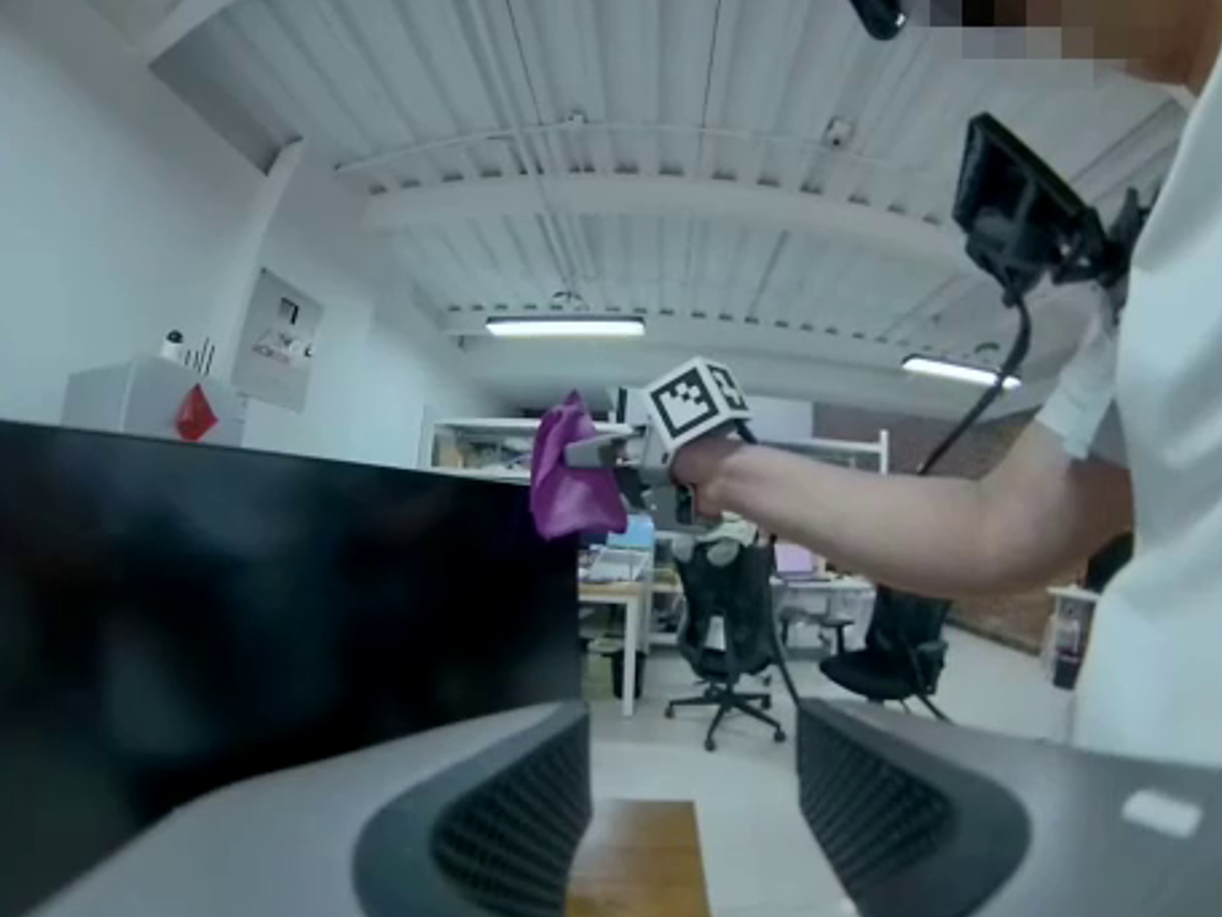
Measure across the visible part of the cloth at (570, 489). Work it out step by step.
Actual size ≈ 13.8 cm
Edge pixels: (545, 413), (586, 538)
Apparent size = √((586 − 545)² + (538 − 413)²) = 132 px
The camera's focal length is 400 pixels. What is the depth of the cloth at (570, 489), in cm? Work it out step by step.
Depth = focal length × actual size ÷ apparent size = 400 × 13.8 ÷ 132 = 41.8 cm
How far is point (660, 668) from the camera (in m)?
2.592
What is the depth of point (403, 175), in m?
1.536
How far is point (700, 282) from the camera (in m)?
2.663
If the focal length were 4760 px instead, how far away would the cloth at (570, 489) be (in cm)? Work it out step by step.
Depth = focal length × actual size ÷ apparent size = 4760 × 13.8 ÷ 132 = 497.6 cm
